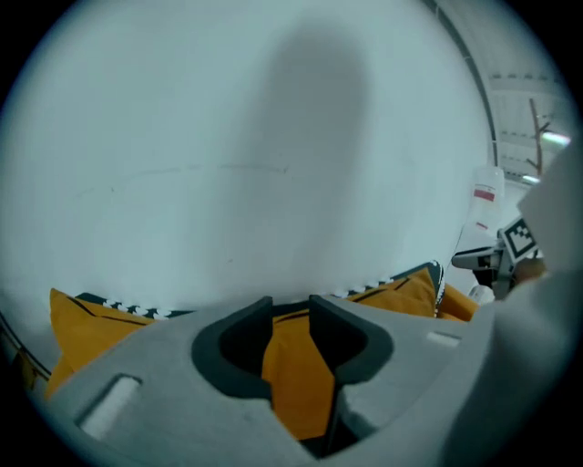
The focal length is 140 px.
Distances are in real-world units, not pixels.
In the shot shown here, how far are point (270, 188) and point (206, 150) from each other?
11.6 centimetres

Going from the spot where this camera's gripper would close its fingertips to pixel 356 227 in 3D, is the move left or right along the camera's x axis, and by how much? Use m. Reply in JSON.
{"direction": "right", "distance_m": 0.139}

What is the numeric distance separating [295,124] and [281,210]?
14.6 centimetres

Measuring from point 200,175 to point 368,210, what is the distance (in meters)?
0.334

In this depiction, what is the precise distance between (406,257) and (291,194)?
1.606 feet

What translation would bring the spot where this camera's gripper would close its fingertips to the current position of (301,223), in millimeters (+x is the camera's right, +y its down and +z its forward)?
(11, -67, 144)

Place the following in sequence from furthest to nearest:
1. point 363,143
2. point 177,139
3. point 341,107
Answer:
point 363,143 > point 341,107 > point 177,139

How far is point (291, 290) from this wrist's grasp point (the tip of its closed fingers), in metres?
0.209

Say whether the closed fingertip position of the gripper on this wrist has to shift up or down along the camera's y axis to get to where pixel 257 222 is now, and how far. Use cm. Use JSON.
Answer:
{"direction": "up", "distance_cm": 6.9}

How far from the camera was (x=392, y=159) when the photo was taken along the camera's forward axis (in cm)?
25.9

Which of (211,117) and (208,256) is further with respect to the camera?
(208,256)

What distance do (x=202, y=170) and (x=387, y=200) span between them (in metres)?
0.390

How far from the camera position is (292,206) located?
9.37 inches

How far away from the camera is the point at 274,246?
254 mm

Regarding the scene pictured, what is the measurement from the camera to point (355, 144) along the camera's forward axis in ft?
0.743

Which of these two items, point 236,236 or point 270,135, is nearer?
point 270,135

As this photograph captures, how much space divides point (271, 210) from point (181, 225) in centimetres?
15.7

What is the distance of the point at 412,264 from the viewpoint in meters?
0.453

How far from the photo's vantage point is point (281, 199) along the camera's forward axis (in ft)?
0.749

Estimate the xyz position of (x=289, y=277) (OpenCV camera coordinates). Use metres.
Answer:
(-0.005, 0.101, 0.288)

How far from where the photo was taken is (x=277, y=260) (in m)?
0.266

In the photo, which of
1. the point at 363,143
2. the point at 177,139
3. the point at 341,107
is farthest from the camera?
the point at 363,143

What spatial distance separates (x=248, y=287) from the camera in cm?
26.8

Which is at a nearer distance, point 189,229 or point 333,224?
point 189,229

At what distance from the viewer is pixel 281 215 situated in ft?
0.781

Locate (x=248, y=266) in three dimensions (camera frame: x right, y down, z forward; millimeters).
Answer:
(-83, 69, 253)

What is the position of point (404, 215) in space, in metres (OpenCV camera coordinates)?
(0.326, -0.045, 0.333)
